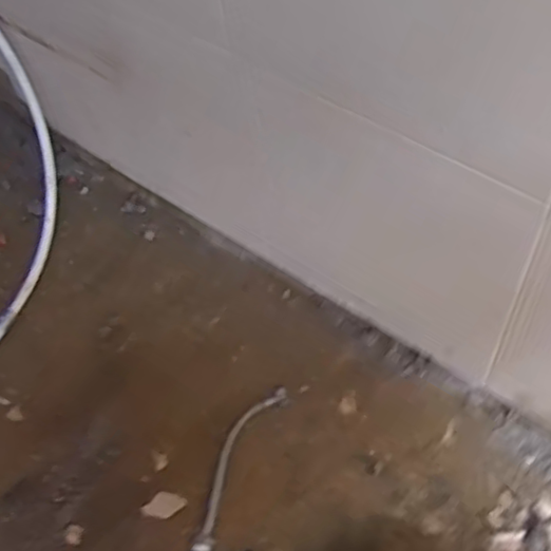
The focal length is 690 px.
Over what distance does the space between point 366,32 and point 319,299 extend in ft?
1.172

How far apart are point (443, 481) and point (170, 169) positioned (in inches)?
20.91

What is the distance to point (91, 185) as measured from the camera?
3.583 ft

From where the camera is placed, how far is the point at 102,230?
103.7 cm

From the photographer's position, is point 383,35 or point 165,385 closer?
point 383,35

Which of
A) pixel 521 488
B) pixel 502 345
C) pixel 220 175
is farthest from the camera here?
pixel 220 175

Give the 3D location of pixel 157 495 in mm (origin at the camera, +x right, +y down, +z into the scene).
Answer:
(-144, 270, 828)

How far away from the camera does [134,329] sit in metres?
0.954

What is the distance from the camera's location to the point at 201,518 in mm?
807

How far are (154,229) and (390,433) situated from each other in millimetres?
460

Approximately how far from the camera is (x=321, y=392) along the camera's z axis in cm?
88.9

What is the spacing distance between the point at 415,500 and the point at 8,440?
521 millimetres

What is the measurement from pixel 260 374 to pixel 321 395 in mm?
86

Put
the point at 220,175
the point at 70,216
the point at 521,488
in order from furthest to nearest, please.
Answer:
the point at 70,216, the point at 220,175, the point at 521,488

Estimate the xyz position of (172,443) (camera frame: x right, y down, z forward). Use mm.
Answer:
(-131, 214, 862)

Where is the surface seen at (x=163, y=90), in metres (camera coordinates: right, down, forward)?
(-0.139, -0.228, 0.866)

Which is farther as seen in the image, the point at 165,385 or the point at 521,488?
the point at 165,385

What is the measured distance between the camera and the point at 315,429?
2.841 ft

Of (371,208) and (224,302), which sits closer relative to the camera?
(371,208)

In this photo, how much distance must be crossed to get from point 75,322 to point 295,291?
31.3cm

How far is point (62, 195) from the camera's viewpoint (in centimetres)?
105.9

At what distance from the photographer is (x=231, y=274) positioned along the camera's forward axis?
990 mm

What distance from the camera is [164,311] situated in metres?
0.969
